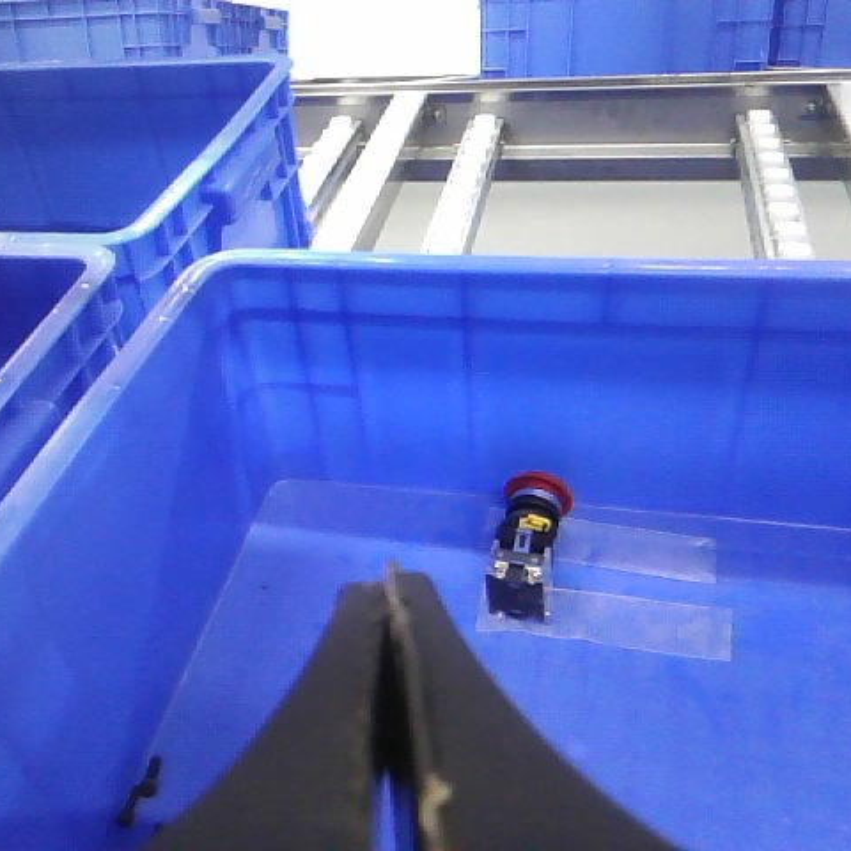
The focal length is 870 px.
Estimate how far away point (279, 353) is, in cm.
49.1
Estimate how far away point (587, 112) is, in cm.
103.1
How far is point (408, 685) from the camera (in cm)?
8.6
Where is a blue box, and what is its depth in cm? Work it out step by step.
Position in the image: (530, 36)
Edges: (483, 39), (768, 39)
Size in the image = 768 - 483 = 285 px
True size ≈ 41.4 cm
Distance = focal length × true size / size in the image = 870 × 41.4 / 285 = 126.4 cm
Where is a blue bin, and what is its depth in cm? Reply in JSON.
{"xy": [318, 417], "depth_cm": 51.5}
